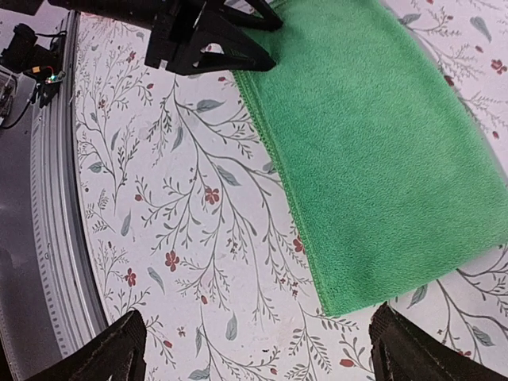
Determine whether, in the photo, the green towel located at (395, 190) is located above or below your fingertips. above
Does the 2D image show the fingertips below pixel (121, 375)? no
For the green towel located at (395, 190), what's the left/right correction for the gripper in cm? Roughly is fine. right 10
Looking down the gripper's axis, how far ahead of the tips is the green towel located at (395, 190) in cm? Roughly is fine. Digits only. 9
